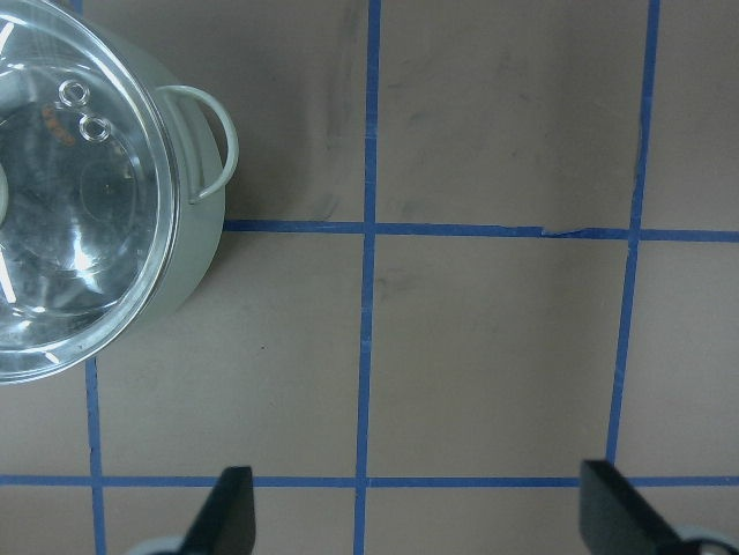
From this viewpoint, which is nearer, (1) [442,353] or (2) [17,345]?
(2) [17,345]

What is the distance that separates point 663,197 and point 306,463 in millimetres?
402

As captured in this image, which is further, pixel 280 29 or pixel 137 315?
pixel 280 29

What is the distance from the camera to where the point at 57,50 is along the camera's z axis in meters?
0.365

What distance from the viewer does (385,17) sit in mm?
439

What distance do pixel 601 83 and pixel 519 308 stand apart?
205 mm

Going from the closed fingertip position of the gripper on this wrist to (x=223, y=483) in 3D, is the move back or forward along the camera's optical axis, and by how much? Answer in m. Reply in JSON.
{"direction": "back", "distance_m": 0.028}

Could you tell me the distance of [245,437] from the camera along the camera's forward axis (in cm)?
48.8

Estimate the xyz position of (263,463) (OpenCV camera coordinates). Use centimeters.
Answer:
(-10.4, 17.5, 49.3)

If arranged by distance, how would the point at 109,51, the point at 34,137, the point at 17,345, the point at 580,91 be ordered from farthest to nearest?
the point at 580,91 > the point at 34,137 > the point at 17,345 > the point at 109,51

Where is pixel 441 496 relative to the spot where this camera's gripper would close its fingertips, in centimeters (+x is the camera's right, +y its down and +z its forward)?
(5.1, 15.1, 34.6)

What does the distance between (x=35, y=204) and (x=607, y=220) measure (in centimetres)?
47.4

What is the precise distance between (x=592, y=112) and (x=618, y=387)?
0.251 metres

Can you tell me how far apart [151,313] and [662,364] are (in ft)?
1.452

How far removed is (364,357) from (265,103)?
0.235m

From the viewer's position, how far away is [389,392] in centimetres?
48.7

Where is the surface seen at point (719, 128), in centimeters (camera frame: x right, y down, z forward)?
(30.1, -12.7, 46.5)

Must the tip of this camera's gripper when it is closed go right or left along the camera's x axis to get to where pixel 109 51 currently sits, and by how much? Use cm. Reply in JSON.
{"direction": "left", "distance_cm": 16.7}

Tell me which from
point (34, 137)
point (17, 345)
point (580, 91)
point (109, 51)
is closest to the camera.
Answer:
point (109, 51)

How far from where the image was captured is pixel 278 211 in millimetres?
459

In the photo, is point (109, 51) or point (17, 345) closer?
point (109, 51)

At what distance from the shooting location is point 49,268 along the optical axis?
416 mm

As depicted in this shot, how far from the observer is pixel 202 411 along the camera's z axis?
483mm

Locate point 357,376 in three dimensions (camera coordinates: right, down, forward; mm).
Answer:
(-17, 93, 484)

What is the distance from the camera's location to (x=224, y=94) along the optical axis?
442 millimetres

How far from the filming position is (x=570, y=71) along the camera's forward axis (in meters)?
0.452

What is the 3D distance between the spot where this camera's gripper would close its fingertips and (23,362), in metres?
0.312
